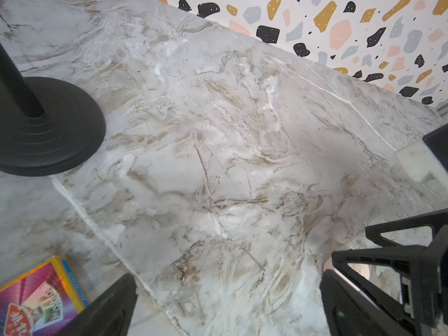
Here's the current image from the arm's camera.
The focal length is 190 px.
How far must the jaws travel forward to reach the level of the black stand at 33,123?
13.7 centimeters
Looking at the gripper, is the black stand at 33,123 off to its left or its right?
left
